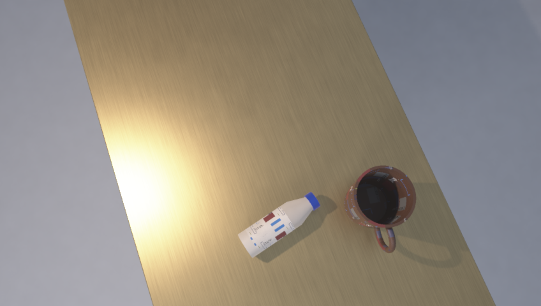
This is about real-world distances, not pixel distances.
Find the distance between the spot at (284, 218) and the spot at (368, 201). approx. 16 cm
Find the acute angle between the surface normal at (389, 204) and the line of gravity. approx. 85 degrees
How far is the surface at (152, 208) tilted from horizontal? approx. 0 degrees
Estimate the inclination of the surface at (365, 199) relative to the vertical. approx. 90 degrees
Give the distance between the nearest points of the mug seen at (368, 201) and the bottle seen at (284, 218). approx. 4 cm
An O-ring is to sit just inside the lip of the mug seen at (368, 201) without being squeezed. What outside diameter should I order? approx. 8 cm
